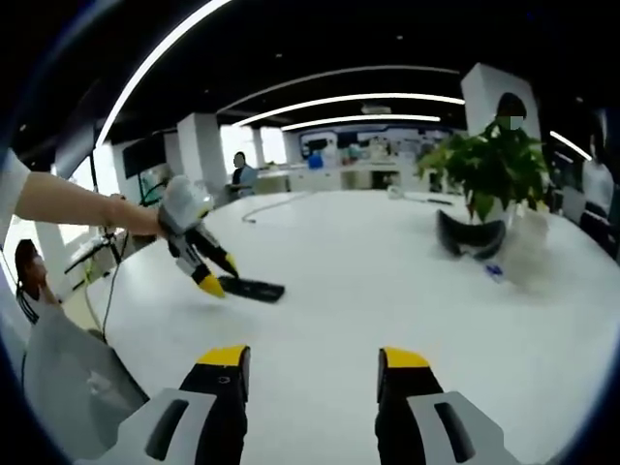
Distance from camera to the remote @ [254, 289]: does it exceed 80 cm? nope
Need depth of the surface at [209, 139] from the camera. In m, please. 3.200 m
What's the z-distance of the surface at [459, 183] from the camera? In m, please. 0.378 m
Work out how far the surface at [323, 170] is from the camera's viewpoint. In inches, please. 110.9 in
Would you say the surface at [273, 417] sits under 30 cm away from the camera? yep
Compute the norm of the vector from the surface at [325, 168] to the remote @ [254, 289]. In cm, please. 326.5 cm
